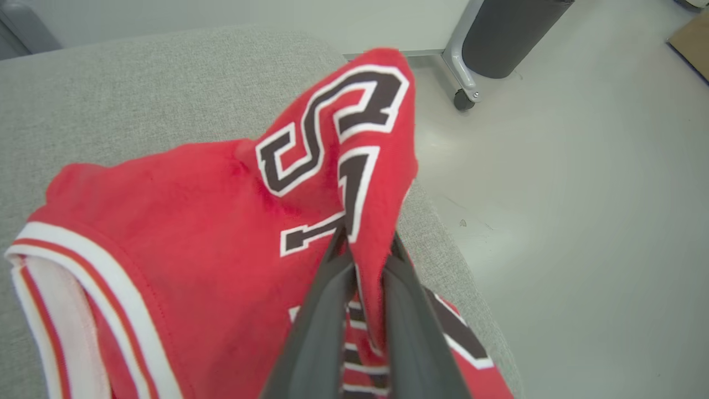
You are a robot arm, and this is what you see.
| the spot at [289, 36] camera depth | 33 cm |
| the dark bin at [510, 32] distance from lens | 80 cm |
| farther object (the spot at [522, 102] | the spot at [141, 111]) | the spot at [522, 102] |
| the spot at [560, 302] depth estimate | 60 cm |
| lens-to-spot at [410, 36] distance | 77 cm |
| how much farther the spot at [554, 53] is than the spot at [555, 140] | 18 cm |
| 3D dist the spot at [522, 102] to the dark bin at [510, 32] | 25 cm |
